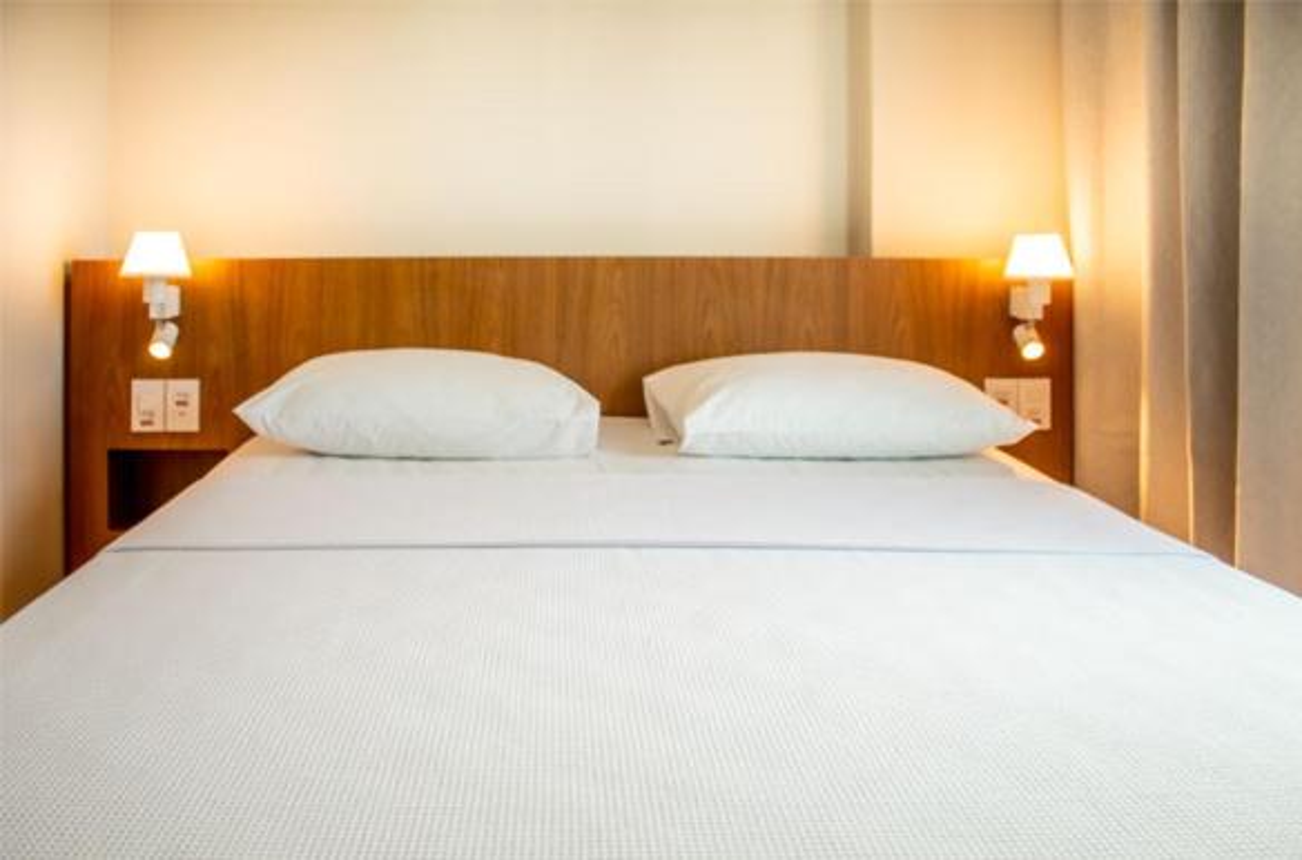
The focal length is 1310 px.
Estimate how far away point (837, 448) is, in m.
2.252
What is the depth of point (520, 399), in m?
2.276
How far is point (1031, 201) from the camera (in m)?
2.778
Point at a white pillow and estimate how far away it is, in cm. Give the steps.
Pixel: (826, 406)
Opposite edges: (647, 402), (1031, 424)
Span in the image = √((1031 − 647)² + (424 − 402)²) = 385 px
Physical span ≈ 66.5 cm
Distance from the camera = focal length × physical span ÷ span in the image = 1310 × 66.5 ÷ 385 = 226.3 cm
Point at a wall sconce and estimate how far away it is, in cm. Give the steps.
Pixel: (157, 288)
Opposite edges: (152, 230), (166, 359)
Span in the image = √((166 − 152)² + (359 − 230)²) = 130 px
Physical span ≈ 25.3 cm
Distance from the camera = focal length × physical span ÷ span in the image = 1310 × 25.3 ÷ 130 = 254.9 cm
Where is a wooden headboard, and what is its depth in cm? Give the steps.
Pixel: (531, 321)
Opposite edges: (67, 357), (1066, 304)
Span in the image = √((1066 − 67)² + (357 − 304)²) = 1000 px
Physical span ≈ 204.2 cm
Distance from the camera = focal length × physical span ÷ span in the image = 1310 × 204.2 ÷ 1000 = 267.5 cm
